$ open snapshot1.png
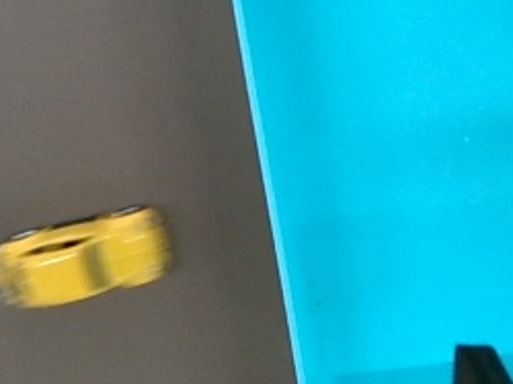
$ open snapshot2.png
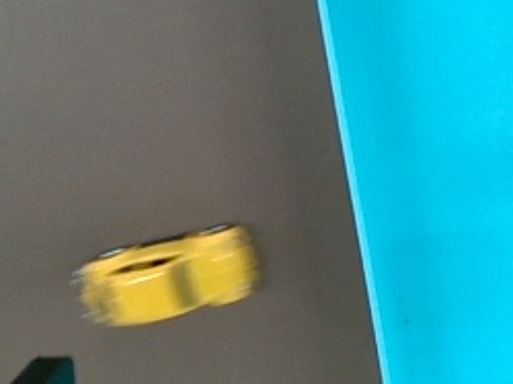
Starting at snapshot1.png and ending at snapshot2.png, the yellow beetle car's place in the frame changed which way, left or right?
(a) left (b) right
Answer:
(b)
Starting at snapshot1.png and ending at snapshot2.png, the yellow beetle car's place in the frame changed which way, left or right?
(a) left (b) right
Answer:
(b)
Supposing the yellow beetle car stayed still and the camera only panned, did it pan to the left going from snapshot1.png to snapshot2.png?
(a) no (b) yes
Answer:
(b)
